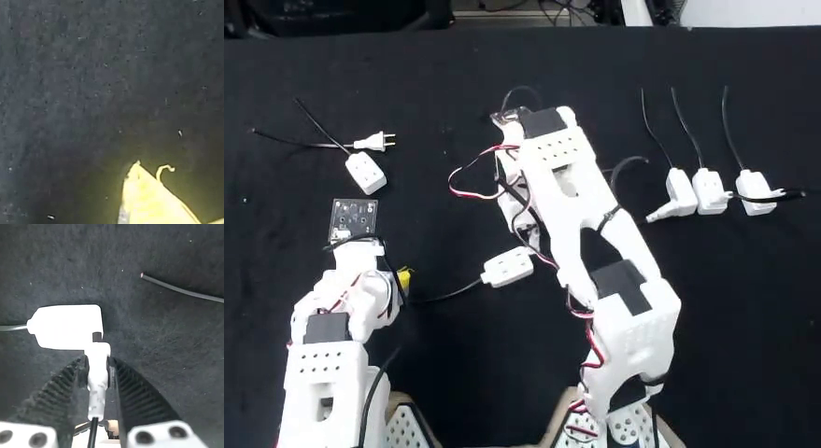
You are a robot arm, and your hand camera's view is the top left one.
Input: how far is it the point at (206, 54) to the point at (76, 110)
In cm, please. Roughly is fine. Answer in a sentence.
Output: The direct distance between the point at (206, 54) and the point at (76, 110) works out to 5 cm.
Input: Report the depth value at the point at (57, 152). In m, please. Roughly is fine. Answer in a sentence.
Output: Measured from the camera, the point at (57, 152) is 0.15 m away.
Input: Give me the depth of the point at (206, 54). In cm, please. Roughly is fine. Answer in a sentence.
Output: Relative to the camera, the point at (206, 54) sits at a depth of 16 cm.
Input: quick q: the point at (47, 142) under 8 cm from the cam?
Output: no
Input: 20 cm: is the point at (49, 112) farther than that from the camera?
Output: no
